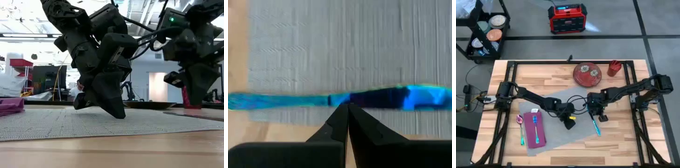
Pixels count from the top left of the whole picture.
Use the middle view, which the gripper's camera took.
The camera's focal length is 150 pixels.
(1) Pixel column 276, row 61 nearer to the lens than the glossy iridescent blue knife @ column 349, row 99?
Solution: nope
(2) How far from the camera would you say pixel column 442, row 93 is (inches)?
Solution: 4.5 in
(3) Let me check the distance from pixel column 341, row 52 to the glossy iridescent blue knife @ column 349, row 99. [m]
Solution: 0.043 m
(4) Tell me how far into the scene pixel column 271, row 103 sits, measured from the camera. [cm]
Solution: 14.9 cm
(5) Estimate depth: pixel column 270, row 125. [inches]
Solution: 5.9 in
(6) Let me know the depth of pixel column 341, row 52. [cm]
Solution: 13.9 cm
